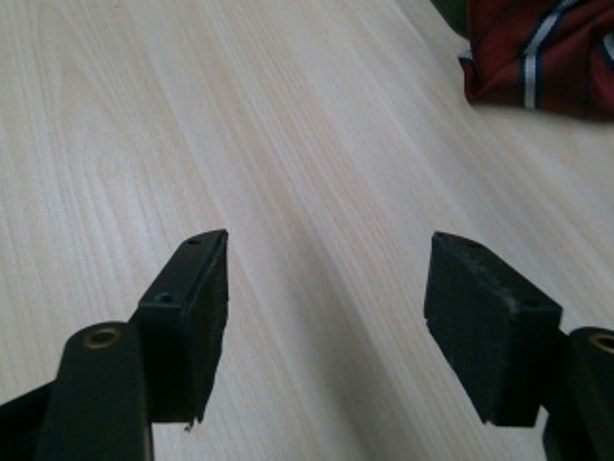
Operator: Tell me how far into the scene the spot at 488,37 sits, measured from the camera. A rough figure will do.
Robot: 16 cm
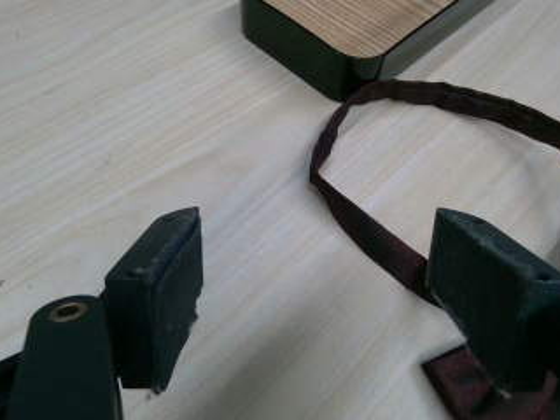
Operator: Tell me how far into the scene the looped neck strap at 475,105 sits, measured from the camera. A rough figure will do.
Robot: 20 cm
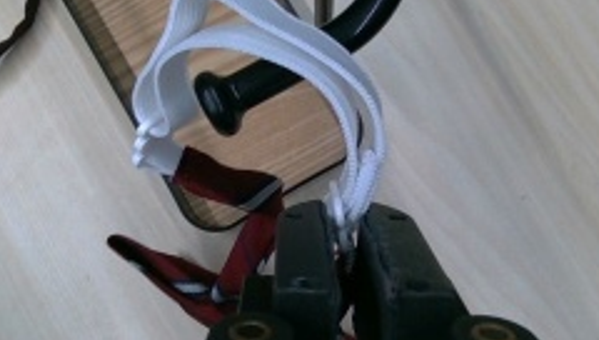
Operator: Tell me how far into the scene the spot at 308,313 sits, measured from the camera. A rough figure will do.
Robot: 7 cm
